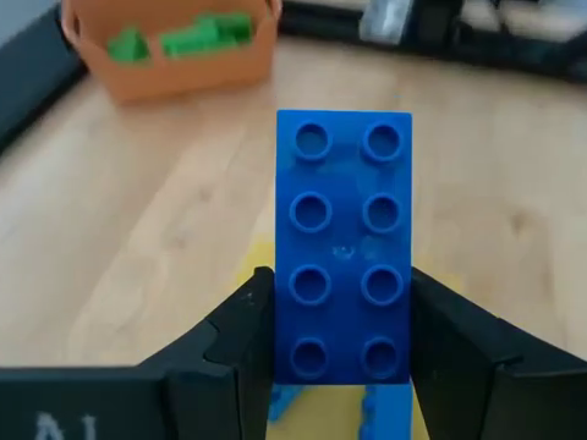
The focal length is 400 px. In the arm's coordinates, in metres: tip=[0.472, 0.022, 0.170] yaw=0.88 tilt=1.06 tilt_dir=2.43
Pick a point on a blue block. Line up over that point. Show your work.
Blue block: at (343, 148)
Where the gripper would land: (335, 292)
Error right in the image ≈ 0.000 m
Error up in the image ≈ 0.019 m
Image right, in the arm's axes = (cos(yaw), sin(yaw)) = (cos(0.88), sin(0.88)) = (0.637, 0.771)
Image up, in the arm's axes = (-sin(yaw), cos(yaw)) = (-0.771, 0.637)
Move = error right × image right + error up × image up = 0.000 × (0.637, 0.771) + 0.019 × (-0.771, 0.637) = (-0.015, 0.012) m
New position = tip + move = (0.472, 0.022) + (-0.015, 0.012) = (0.457, 0.034) m
Length of the move = √((-0.015)² + 0.012²) = 0.019 m
Lined up before moving (within 0.02 m)? 0.019 < 0.02, so yes
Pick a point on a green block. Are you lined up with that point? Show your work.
Green block: at (129, 50)
Where the gripper would land: (335, 292)
Error right in the image ≈ -0.185 m
Error up in the image ≈ 0.353 m
Image right, in the arm's axes = (cos(yaw), sin(yaw)) = (cos(0.88), sin(0.88)) = (0.637, 0.771)
Image up, in the arm's axes = (-sin(yaw), cos(yaw)) = (-0.771, 0.637)
Move = error right × image right + error up × image up = -0.185 × (0.637, 0.771) + 0.353 × (-0.771, 0.637) = (-0.390, 0.082) m
New position = tip + move = (0.472, 0.022) + (-0.390, 0.082) = (0.082, 0.104) m
Length of the move = √((-0.390)² + 0.082²) = 0.399 m
Lined up (within 0.02 m)? 0.399 ≥ 0.02, so no
